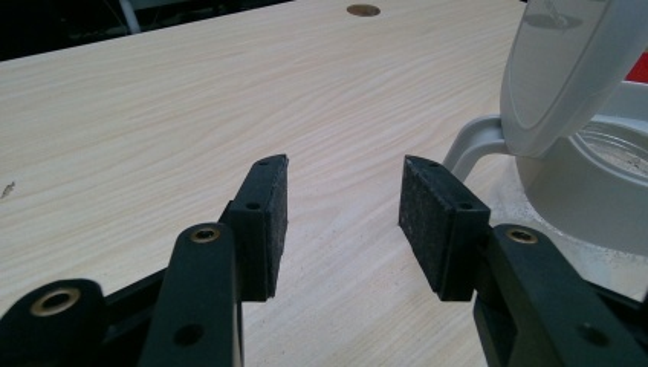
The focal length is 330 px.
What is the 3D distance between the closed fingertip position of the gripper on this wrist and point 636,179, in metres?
0.099

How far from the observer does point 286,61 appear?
37.0 cm

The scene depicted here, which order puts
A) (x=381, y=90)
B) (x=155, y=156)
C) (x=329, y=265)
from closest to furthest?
(x=329, y=265)
(x=155, y=156)
(x=381, y=90)

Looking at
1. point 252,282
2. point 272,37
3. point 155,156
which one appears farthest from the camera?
point 272,37

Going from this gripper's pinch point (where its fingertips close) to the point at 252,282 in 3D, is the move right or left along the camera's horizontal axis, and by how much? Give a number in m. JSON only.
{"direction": "left", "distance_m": 0.028}

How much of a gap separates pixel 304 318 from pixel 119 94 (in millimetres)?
282

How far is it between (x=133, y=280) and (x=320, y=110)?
20.2 cm

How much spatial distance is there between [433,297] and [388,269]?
1.15 inches

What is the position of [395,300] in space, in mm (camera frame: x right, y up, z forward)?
(41, -67, 189)

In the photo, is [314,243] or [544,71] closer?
[544,71]

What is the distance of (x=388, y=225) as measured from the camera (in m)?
0.225

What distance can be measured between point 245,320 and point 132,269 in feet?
0.254

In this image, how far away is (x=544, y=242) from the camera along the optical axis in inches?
2.81

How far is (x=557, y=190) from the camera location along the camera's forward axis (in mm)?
135

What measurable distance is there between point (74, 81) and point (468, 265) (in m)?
0.400

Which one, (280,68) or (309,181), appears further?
(280,68)

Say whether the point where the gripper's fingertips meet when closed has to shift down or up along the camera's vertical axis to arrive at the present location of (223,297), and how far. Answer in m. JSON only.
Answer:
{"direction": "down", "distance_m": 0.018}

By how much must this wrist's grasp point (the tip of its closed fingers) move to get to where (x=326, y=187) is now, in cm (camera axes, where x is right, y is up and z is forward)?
(-0.8, -0.1, 13.5)

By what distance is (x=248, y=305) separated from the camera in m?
0.185

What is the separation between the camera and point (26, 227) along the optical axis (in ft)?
0.704

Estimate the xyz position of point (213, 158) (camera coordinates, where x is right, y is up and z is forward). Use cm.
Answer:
(-8.8, 2.0, 26.3)

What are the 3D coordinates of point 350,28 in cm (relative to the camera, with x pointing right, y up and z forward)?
(3.5, 20.6, 43.8)

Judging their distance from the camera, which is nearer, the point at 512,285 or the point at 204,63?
the point at 512,285

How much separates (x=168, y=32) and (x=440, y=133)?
0.352m

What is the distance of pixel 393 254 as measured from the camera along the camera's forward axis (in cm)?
21.0

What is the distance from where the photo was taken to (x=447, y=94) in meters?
0.337

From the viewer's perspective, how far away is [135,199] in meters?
0.233
